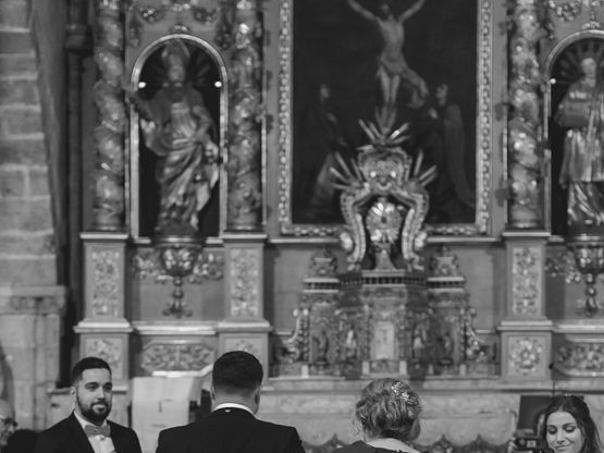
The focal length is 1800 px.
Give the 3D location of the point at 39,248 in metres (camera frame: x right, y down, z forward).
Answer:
(-2.68, 0.23, 18.37)

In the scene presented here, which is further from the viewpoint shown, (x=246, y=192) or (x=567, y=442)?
(x=246, y=192)

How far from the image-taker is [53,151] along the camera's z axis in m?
18.2

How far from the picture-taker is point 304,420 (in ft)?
55.5

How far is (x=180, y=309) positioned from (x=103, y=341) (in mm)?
888

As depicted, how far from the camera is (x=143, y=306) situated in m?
18.3

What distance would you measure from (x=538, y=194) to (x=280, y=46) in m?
3.01

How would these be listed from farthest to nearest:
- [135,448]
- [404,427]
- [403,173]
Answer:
[403,173]
[135,448]
[404,427]

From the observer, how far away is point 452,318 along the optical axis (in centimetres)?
1794

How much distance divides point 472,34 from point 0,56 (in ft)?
15.6

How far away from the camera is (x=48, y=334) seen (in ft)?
59.7

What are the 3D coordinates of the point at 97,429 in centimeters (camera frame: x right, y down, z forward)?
(-103, 102, 908)

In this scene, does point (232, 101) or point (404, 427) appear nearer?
point (404, 427)

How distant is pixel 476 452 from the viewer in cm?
1653

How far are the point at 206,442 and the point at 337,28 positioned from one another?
36.7 feet

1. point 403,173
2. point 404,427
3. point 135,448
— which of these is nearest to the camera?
point 404,427

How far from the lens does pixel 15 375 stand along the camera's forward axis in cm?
1799

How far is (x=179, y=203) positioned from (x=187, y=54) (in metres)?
1.52

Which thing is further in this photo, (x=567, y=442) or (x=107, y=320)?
(x=107, y=320)

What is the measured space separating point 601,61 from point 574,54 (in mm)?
292

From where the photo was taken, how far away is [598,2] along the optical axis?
1833 cm

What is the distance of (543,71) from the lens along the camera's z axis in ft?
59.8

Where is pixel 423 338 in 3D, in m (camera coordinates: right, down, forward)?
(1.19, 1.09, 17.55)
